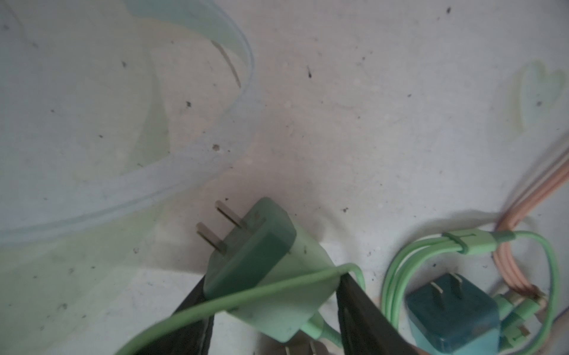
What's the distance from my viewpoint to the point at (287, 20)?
Approx. 3.2 in.
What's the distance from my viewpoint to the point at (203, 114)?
Approx. 3.3 in.
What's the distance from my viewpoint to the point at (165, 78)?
Approx. 3.1 in.
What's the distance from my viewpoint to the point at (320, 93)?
Approx. 3.6 in.
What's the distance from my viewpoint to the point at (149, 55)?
Approx. 3.0 in.
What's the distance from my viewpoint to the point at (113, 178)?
Approx. 3.3 in.
